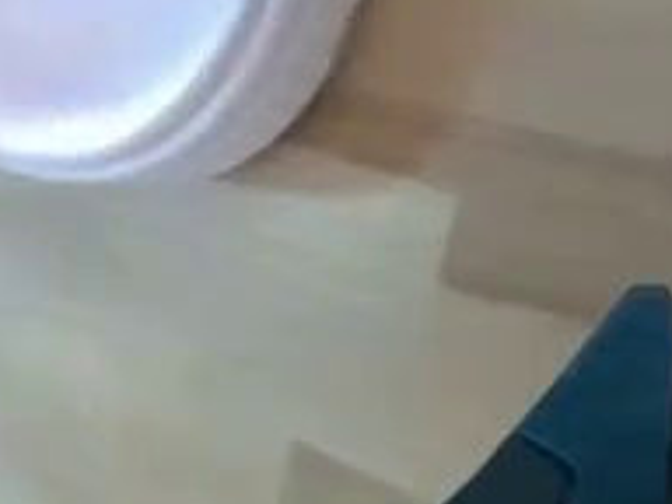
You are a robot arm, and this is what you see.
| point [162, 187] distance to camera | 20.1 cm |
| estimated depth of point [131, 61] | 16.3 cm |
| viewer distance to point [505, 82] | 15.7 cm |
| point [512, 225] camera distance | 15.6 cm |
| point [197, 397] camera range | 19.6 cm |
